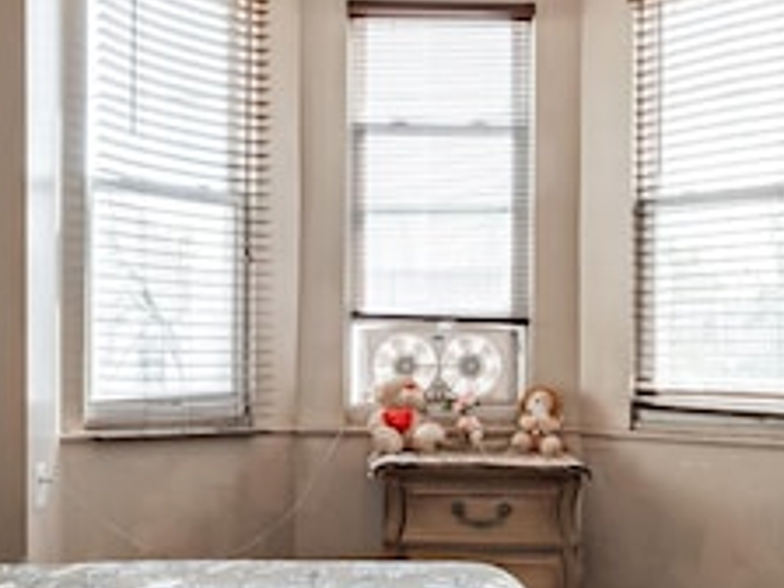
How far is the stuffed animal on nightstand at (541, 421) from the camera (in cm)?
389.3
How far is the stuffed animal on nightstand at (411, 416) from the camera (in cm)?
388.1
